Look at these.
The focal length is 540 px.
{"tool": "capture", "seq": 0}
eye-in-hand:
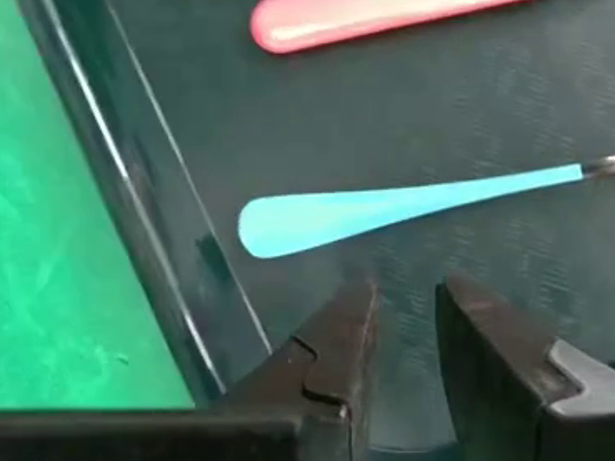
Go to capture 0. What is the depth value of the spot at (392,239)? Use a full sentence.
Seen from the camera, the spot at (392,239) lies at a depth of 17.5 cm.
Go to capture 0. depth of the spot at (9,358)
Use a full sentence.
Looking through the camera, the spot at (9,358) is about 19.6 cm away.
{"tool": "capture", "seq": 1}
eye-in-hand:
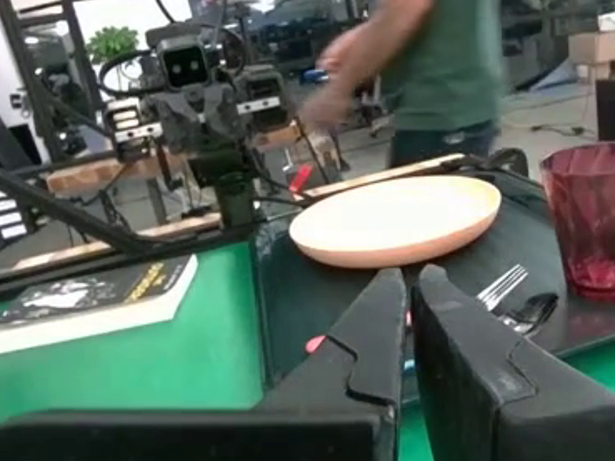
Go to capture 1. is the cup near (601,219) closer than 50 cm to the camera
yes
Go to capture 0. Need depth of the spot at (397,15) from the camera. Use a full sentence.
The distance between the lens and the spot at (397,15) is 17.2 cm.
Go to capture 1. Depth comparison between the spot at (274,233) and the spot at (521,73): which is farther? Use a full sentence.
Of the spot at (274,233) and the spot at (521,73), the one with the larger depth is the spot at (521,73).
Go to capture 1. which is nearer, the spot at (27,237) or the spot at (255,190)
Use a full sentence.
For the spot at (27,237) versus the spot at (255,190), closer to the camera is the spot at (255,190).
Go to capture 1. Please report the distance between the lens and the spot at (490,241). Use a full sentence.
From where the picture was taken, the spot at (490,241) is about 56.3 cm away.
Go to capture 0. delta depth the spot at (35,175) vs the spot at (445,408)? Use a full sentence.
The spot at (35,175) sits deeper in the scene than the spot at (445,408), by 3.4 cm.
